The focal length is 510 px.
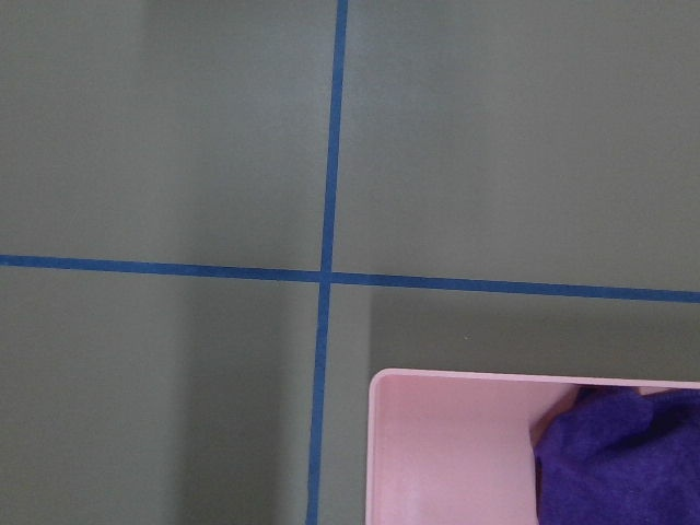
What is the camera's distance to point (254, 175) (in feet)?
1.534

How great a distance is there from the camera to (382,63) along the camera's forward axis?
48.1cm

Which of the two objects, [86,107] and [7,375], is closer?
[7,375]

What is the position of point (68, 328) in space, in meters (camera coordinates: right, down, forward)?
(-0.252, 0.060, 0.450)

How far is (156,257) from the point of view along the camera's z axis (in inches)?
18.03

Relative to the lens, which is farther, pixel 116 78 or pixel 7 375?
pixel 116 78

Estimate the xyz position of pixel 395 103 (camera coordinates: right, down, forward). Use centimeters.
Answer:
(4.1, -14.8, 47.6)

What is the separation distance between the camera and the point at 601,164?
0.469 m

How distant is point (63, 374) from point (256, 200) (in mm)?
228

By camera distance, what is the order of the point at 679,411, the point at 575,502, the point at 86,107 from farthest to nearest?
the point at 86,107, the point at 679,411, the point at 575,502

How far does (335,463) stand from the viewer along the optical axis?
1.430 feet

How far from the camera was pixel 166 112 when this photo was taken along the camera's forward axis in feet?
1.559

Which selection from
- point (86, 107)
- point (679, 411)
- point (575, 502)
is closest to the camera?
point (575, 502)

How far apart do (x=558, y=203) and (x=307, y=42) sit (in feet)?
0.921

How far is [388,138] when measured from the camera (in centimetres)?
47.2

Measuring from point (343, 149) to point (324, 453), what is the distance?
27.3 cm

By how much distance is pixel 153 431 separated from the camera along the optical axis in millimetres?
439

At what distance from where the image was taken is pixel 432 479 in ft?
1.417

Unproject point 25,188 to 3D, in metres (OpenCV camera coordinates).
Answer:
(-0.301, -0.067, 0.466)

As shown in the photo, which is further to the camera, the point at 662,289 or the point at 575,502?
the point at 662,289

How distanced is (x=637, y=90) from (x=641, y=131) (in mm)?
41

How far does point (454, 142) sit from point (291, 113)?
0.155 m

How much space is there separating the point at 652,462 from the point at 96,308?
19.10 inches
